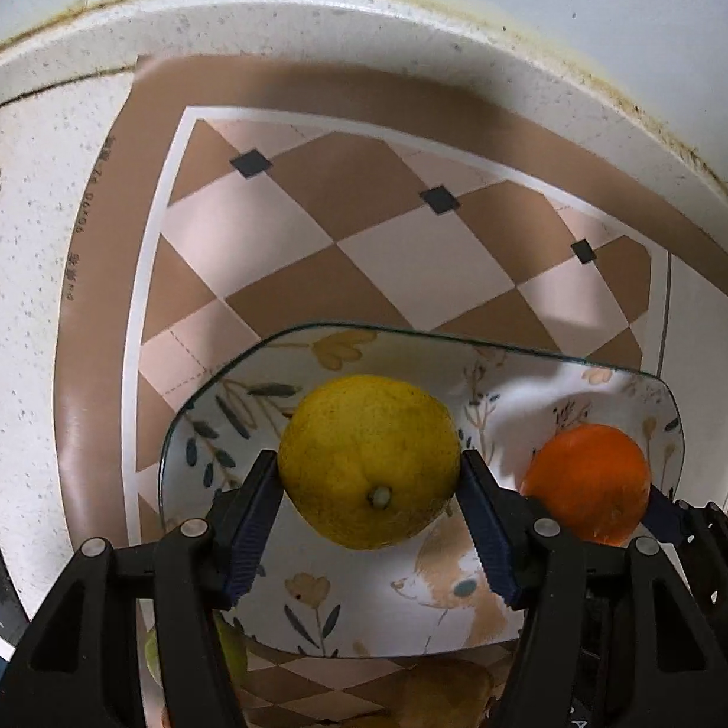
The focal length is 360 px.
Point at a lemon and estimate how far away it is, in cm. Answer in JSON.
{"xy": [369, 461], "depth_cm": 9.3}
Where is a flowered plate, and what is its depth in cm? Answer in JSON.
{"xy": [222, 409], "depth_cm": 12.1}
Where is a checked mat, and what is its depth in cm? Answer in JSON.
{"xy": [305, 243], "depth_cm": 14.1}
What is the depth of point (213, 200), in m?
0.133
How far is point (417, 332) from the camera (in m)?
0.123
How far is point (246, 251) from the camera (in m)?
0.138
